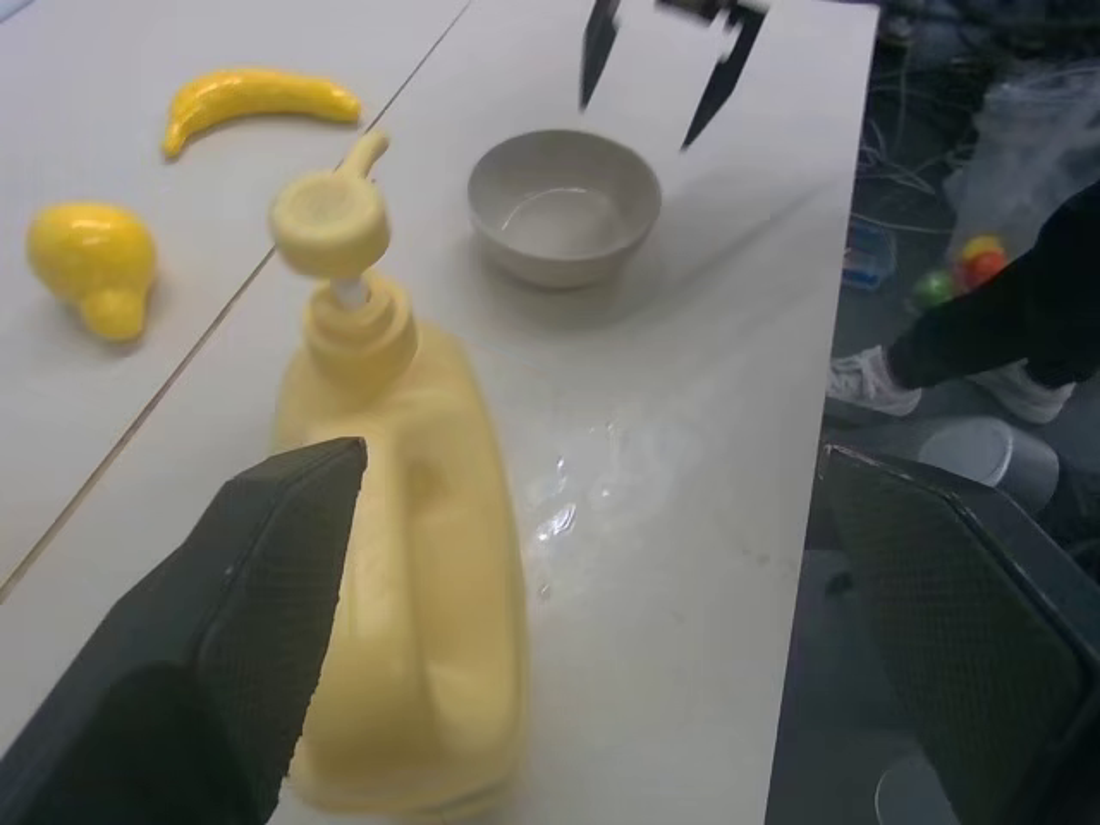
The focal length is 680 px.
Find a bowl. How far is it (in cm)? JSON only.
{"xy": [562, 201], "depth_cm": 45.5}
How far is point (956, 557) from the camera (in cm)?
7.1
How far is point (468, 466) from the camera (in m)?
0.192
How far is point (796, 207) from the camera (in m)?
0.473
